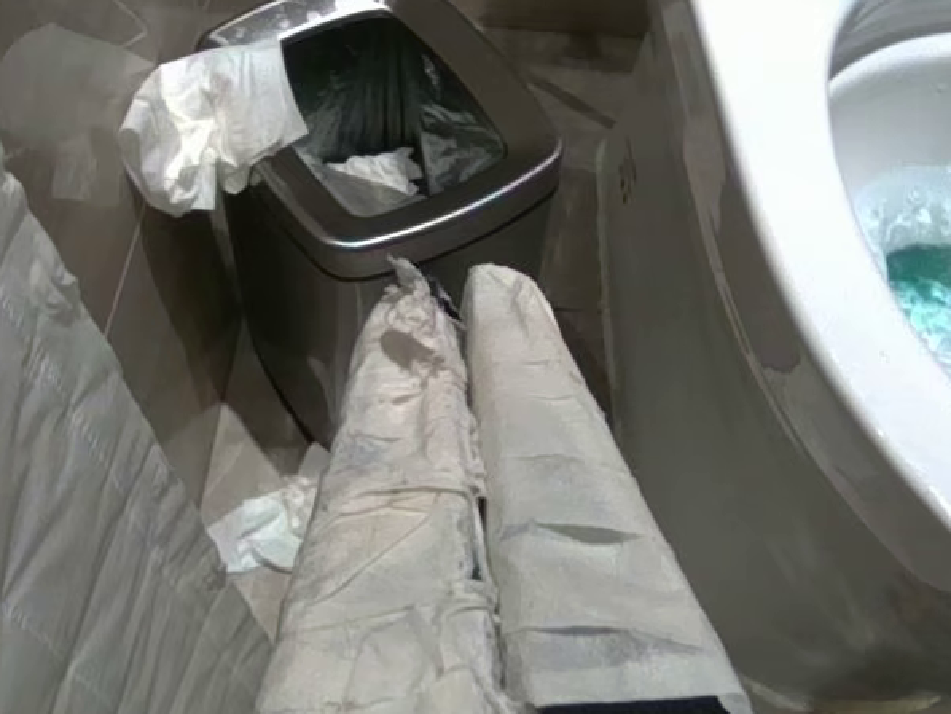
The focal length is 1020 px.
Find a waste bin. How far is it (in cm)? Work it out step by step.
Position in the image: (414, 101)
Edge pixels: (235, 260), (514, 69)
Span in the image = √((514 − 235)² + (260 − 69)²) = 338 px
Physical span ≈ 22.0 cm
Depth = focal length × physical span ÷ span in the image = 1020 × 22.0 ÷ 338 = 66.4 cm
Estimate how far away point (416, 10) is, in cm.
69.4
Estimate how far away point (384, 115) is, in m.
0.759
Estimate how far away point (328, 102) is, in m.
0.746
